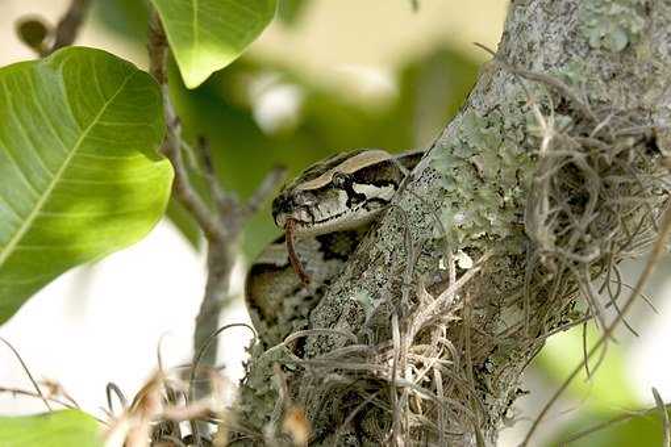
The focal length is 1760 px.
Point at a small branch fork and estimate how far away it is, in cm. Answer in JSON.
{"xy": [196, 205], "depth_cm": 70.9}
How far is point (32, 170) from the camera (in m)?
0.602
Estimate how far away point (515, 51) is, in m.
0.569
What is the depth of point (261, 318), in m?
0.712
